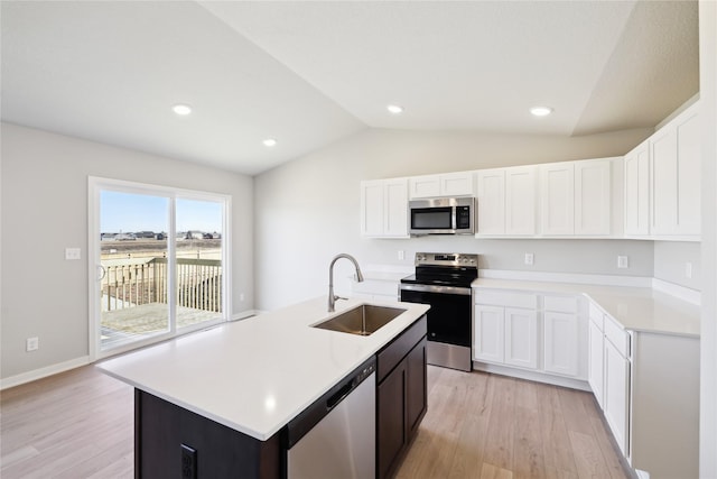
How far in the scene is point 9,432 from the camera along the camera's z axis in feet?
7.57

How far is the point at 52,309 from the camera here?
10.6 ft

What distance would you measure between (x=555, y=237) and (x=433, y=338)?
1.58 meters

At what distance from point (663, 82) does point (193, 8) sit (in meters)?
3.08

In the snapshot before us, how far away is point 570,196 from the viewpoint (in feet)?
10.0

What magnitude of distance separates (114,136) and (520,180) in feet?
14.1

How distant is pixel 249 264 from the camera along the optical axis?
5.50m

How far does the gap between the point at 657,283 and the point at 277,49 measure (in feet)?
12.5

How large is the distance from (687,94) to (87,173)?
5.38 metres

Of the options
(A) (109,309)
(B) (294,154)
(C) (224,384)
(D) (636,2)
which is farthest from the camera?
(B) (294,154)

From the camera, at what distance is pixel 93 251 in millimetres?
3525

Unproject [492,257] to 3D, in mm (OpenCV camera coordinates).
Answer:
(1546, 207, 3738)

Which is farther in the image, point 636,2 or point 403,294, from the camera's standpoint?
point 403,294

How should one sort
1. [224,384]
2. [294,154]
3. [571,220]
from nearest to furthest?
[224,384] < [571,220] < [294,154]

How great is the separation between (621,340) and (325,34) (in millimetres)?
2678

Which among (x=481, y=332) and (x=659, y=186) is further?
(x=481, y=332)

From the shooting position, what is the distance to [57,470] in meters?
1.96

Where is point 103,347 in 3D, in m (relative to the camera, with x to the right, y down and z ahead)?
(-2.89, 1.22, 3.67)

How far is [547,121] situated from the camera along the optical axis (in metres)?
3.07

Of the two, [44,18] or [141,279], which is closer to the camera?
[44,18]

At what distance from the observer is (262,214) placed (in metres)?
5.48

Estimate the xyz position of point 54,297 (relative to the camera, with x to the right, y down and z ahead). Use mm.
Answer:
(-3053, 585, 3250)

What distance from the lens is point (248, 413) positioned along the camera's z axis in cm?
96
